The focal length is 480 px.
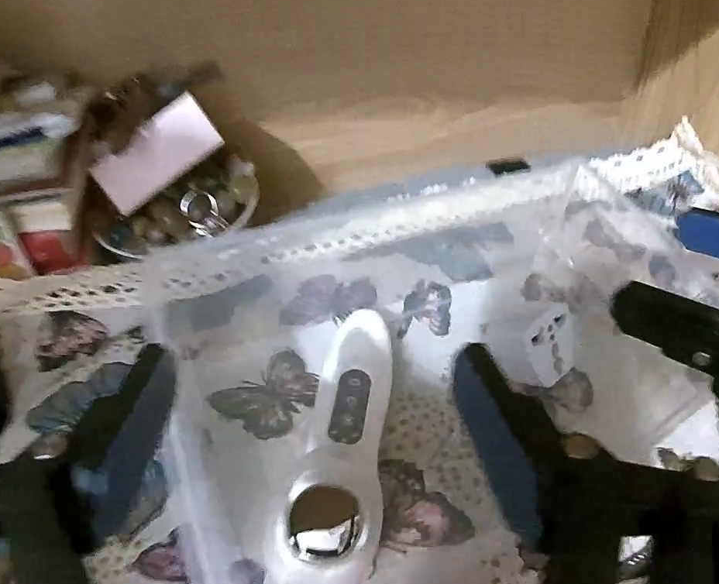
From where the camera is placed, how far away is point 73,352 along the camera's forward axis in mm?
225

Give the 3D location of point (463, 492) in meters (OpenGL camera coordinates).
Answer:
(0.049, -0.093, -0.204)

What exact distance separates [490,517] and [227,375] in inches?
5.83

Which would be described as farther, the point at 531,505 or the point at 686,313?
the point at 686,313

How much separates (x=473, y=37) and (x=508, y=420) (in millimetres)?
330

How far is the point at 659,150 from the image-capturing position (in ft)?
1.258

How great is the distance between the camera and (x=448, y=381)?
246 millimetres

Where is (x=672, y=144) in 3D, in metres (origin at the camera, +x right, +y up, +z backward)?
(0.313, 0.131, -0.379)

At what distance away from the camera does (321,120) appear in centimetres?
33.5

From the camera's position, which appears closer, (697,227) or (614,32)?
(697,227)

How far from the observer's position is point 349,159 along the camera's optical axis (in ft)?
1.204

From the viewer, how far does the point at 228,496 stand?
0.195m

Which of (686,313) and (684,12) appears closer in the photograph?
(686,313)

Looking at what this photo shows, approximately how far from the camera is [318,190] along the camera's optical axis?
14.87 inches

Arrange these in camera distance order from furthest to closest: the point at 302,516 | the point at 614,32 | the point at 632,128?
the point at 632,128, the point at 614,32, the point at 302,516

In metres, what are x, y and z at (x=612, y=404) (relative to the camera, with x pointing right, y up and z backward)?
(0.142, -0.067, -0.235)

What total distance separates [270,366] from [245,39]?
8.06 inches

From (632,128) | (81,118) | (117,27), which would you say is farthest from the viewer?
(632,128)

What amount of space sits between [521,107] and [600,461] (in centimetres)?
38.5

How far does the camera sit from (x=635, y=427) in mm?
225

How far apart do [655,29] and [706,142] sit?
4.91 inches

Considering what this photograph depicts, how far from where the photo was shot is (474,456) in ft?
0.709
